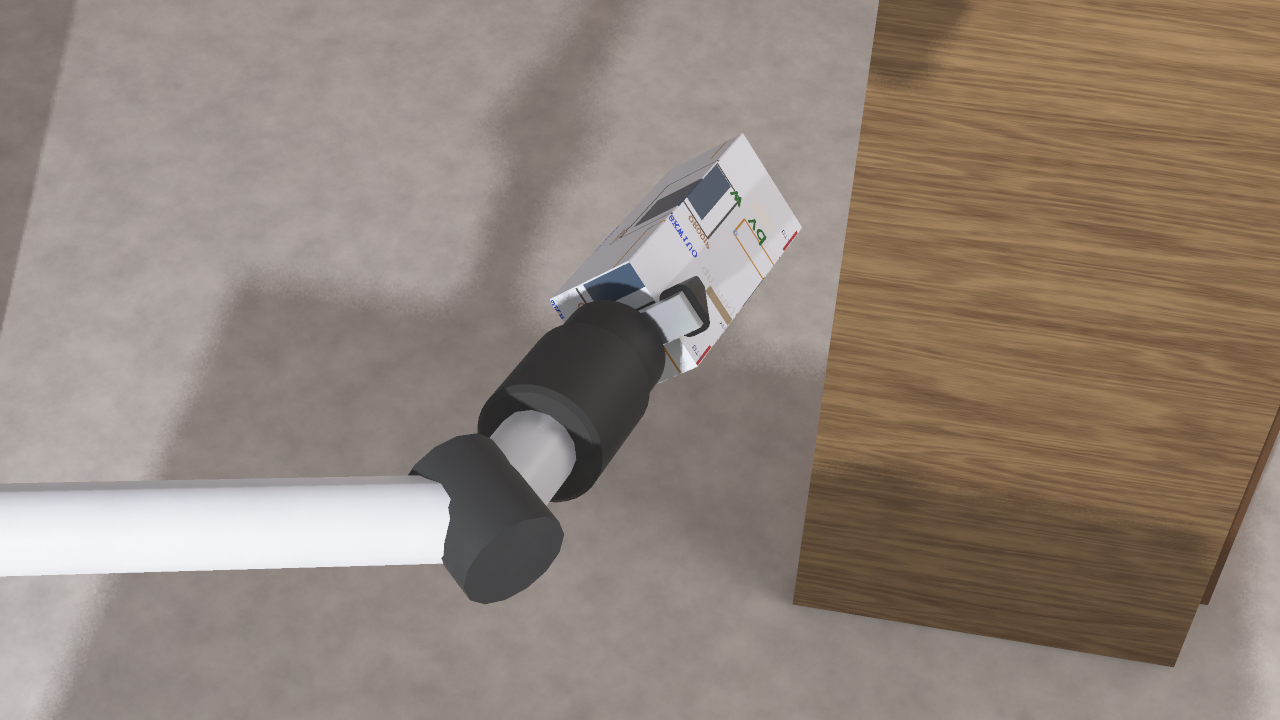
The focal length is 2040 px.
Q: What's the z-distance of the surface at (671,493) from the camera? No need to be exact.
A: 2.7 m
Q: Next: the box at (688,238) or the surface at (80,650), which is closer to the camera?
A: The box at (688,238)
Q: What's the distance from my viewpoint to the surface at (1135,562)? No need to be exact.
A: 2.4 m
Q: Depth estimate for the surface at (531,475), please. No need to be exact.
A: 1.0 m
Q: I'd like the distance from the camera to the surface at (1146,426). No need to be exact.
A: 2.2 m
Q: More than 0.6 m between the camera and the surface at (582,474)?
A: Yes
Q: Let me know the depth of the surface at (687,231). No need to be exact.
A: 1.2 m
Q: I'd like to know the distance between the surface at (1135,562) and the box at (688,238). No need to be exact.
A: 1.3 m
